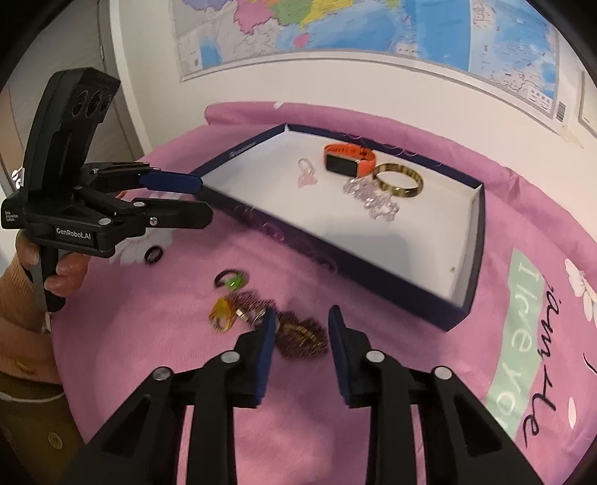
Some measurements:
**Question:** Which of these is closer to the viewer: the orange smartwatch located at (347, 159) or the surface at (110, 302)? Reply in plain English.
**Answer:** The nearer one is the surface at (110, 302).

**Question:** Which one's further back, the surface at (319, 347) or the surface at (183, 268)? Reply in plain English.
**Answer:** The surface at (183, 268) is the farther one.

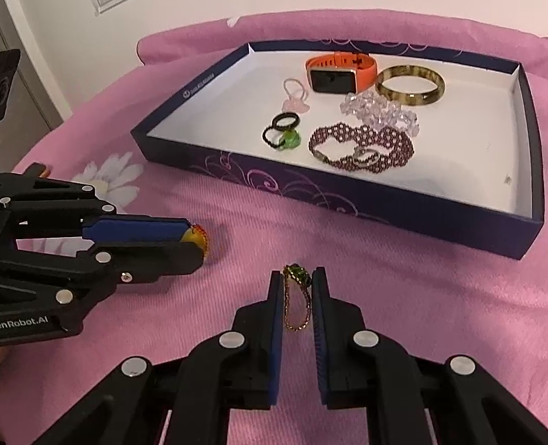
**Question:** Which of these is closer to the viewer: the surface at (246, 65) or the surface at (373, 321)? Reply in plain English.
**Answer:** The nearer one is the surface at (373, 321).

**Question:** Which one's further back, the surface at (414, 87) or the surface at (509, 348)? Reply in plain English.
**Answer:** The surface at (414, 87) is the farther one.

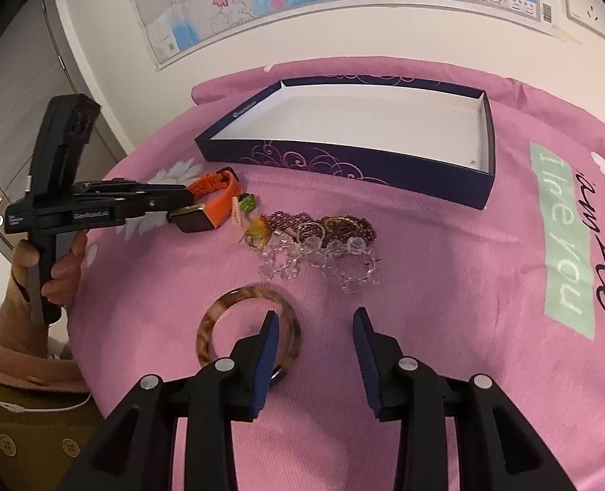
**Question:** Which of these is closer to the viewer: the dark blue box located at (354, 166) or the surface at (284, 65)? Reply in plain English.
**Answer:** The nearer one is the dark blue box located at (354, 166).

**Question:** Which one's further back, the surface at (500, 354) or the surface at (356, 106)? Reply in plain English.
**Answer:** The surface at (356, 106) is the farther one.

